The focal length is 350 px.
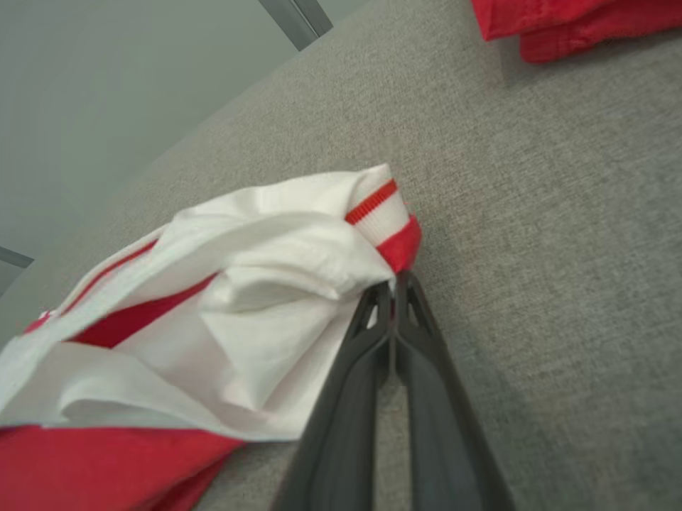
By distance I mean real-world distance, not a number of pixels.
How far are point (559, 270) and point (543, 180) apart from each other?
0.104 feet

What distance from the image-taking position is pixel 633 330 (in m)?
0.080

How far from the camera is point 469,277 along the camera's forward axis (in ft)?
0.360

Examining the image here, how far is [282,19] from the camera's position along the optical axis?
1.760 ft

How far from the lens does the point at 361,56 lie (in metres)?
0.208

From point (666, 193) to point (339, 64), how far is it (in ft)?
0.630

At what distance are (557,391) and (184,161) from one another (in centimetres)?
29.7

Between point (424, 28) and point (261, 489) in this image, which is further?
point (424, 28)

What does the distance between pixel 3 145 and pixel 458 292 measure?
926 millimetres

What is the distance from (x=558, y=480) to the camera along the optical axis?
7.9 centimetres

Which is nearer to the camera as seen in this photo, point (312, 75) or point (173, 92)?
point (312, 75)

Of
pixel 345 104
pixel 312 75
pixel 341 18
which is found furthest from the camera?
pixel 341 18

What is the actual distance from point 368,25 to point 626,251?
0.211m

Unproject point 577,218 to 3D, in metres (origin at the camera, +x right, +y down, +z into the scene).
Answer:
(0.071, -0.011, 0.098)

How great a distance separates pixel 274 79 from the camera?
279 millimetres

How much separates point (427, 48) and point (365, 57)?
0.147 ft

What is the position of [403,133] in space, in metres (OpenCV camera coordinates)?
(0.028, -0.055, 0.154)

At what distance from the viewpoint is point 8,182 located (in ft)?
2.552

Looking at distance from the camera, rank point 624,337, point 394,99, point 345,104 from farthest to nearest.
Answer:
point 345,104 → point 394,99 → point 624,337

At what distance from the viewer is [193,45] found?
562 millimetres

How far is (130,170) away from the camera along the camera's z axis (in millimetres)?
764

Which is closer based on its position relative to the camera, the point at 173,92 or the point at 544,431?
the point at 544,431

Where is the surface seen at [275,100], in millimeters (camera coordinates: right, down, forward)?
(-45, -108, 249)
